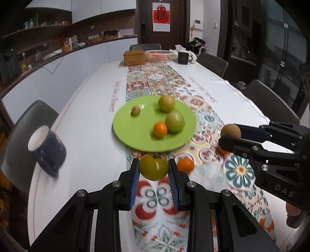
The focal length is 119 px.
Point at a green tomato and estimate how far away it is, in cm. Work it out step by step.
Position in the image: (153, 167)
Endpoints: (153, 153), (153, 181)
Size in pixels = 181 − 153 = 28 px
Physical size ≈ 2.6 cm
Distance = focal length × physical size ÷ size in pixels = 119 × 2.6 ÷ 28 = 11.1 cm
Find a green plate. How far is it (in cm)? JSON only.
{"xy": [133, 133], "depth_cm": 28.4}
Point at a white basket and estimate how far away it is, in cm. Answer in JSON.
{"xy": [159, 55], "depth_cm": 75.6}
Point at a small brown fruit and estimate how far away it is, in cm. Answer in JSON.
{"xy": [135, 110], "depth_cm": 32.1}
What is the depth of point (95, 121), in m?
0.331
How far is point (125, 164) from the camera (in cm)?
23.3
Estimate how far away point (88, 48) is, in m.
1.300
